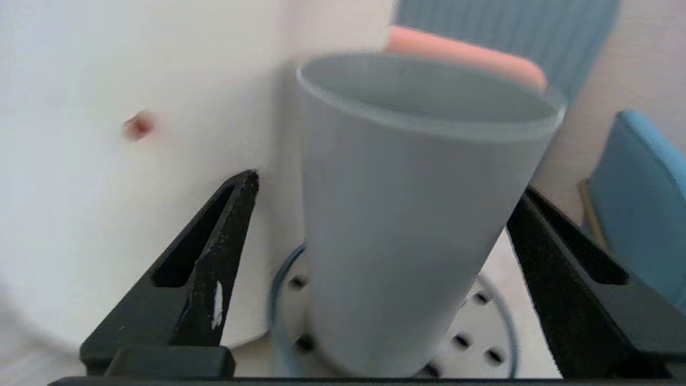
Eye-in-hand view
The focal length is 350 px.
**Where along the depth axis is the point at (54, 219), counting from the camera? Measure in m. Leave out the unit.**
0.130

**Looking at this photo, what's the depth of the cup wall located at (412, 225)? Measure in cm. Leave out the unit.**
9.5

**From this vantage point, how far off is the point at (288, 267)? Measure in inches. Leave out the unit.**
7.5

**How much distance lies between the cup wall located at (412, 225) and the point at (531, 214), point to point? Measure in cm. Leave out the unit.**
3.7

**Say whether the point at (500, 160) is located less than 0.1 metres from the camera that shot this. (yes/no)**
Yes.

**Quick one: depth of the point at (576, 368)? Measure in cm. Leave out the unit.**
8.2

